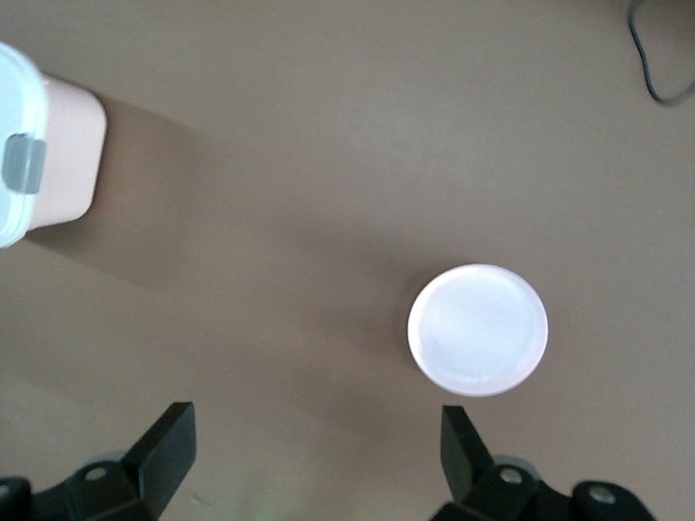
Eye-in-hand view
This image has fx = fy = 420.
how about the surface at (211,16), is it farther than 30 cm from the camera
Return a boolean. true
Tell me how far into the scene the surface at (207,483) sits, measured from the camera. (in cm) 70.5 cm
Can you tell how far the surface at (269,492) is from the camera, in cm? 68.9 cm
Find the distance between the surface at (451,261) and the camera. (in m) 0.577 m
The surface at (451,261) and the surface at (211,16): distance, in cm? 46.8 cm
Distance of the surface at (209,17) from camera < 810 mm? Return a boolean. true
